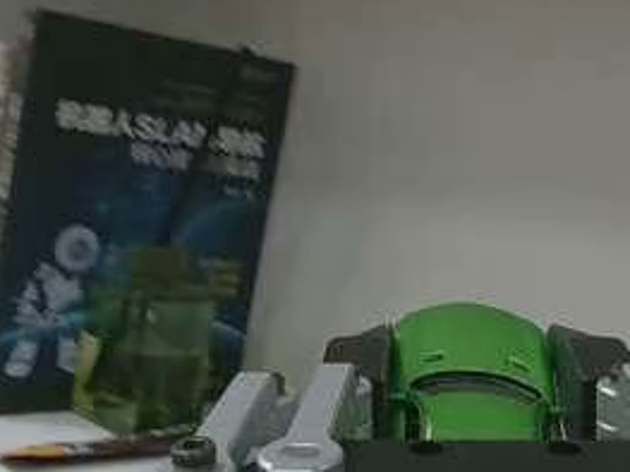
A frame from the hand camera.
Please tell me whether pixel (x=300, y=324) or pixel (x=556, y=164) is farther from the camera. Answer: Pixel (x=300, y=324).
Need depth of pixel (x=176, y=8) from the camera. Roughly is fine. Answer: 837 millimetres.
Is the separation between pixel (x=185, y=264) and the camera under 340 millimetres? Answer: No.
Estimate the distance that separates pixel (x=300, y=324) and pixel (x=401, y=243). Roughly is fine. Answer: 113 millimetres.
Work out how far pixel (x=176, y=8) is from pixel (x=106, y=468). Roughly is fine. Answer: 444 millimetres.
What depth would a depth sensor at the camera report for pixel (x=310, y=171)? Roughly is fine. Answer: 688 millimetres.
What's the distance to pixel (x=401, y=243) from the camera position? Roughly is fine. Answer: 612 millimetres.
For this image, determine the depth of pixel (x=106, y=468). Roughly is fine. Answer: 537 millimetres.
